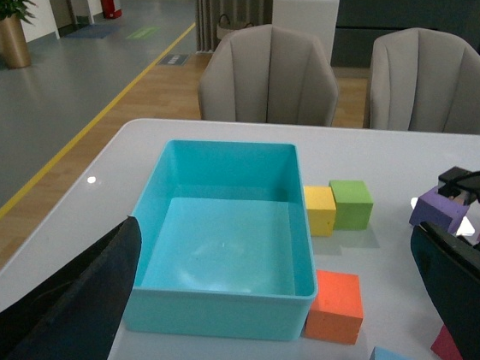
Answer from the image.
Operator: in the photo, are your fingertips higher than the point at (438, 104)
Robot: No.
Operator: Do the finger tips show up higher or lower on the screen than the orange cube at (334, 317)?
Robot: In the picture, the finger tips appear higher than the orange cube at (334, 317).
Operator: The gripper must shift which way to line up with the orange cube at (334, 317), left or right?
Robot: Right, no doubt.
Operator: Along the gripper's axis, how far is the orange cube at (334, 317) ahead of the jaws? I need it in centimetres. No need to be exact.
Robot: About 17 cm along the axis.
